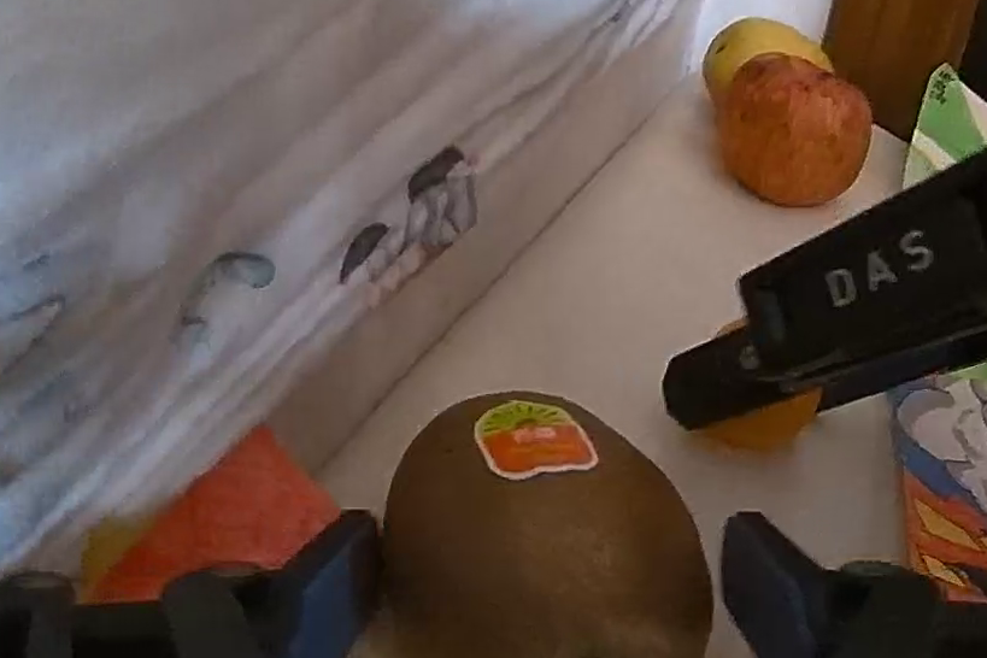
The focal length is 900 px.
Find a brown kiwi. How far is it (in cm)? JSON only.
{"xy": [545, 562], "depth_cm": 12.1}
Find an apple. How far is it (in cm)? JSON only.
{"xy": [789, 133], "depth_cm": 33.1}
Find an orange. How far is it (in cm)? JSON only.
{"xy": [765, 428], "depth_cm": 20.9}
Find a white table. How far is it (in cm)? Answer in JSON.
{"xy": [615, 247], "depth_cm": 28.9}
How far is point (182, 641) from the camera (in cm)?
7.9
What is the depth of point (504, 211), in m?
0.252
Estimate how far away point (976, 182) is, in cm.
11.1
